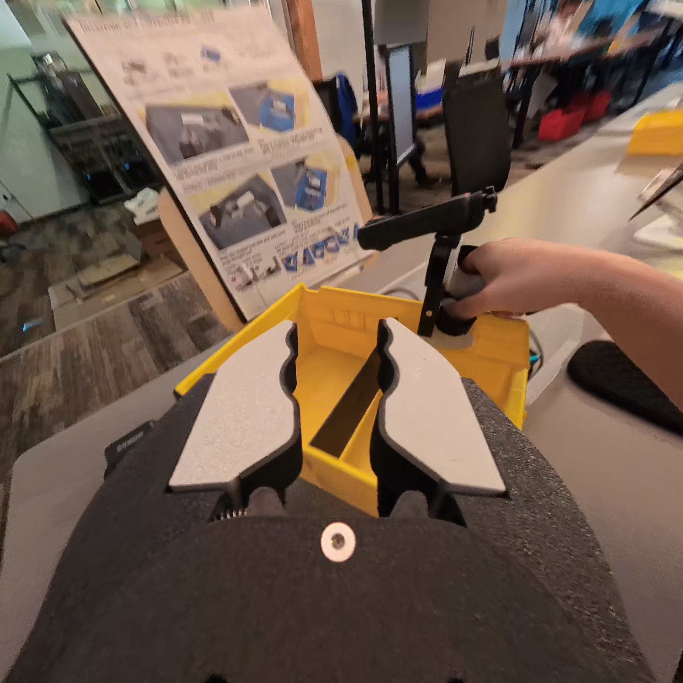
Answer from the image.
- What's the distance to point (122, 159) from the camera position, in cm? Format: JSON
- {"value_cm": 497}
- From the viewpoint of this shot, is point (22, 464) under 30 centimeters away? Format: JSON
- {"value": false}
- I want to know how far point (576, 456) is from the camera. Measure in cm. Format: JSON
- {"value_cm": 38}
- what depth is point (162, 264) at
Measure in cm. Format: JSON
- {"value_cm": 288}
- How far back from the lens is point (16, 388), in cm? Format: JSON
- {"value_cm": 183}
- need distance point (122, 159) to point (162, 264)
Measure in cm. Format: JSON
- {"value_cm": 374}
